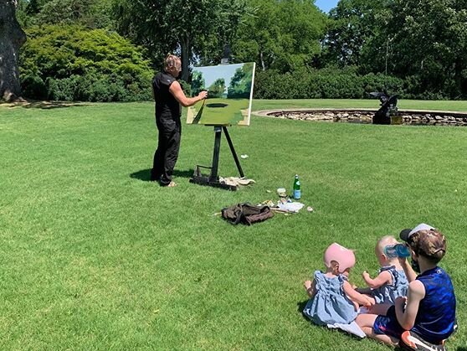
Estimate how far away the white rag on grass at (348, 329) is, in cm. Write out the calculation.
Endpoints: (327, 324), (365, 336)
Real size ≈ 27.6 cm
Apparent size = √((365 − 327)² + (336 − 324)²) = 40 px
Focal length ≈ 450 px
Distance = focal length × real size ÷ apparent size = 450 × 27.6 ÷ 40 = 310.5 cm
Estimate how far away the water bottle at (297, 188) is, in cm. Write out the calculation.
Endpoints: (297, 174), (296, 199)
Real size ≈ 34.0 cm
Apparent size = √((297 − 296)² + (199 − 174)²) = 25 px
Distance = focal length × real size ÷ apparent size = 450 × 34.0 ÷ 25 = 612.0 cm
